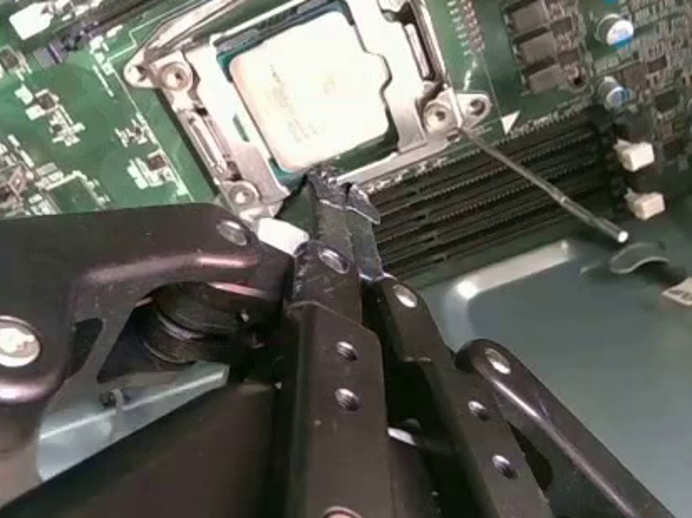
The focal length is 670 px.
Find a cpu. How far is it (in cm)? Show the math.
Position in the image: (314, 81)
Opposite edges: (257, 121), (380, 60)
Size in the image = √((380 − 257)² + (121 − 60)²) = 137 px
True size ≈ 4.2 cm
Distance from the camera = focal length × true size ÷ size in the image = 670 × 4.2 ÷ 137 = 20.5 cm
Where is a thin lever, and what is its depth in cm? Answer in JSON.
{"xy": [548, 188], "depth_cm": 22.8}
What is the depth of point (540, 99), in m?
0.214
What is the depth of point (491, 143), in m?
0.222
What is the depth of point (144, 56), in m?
0.206
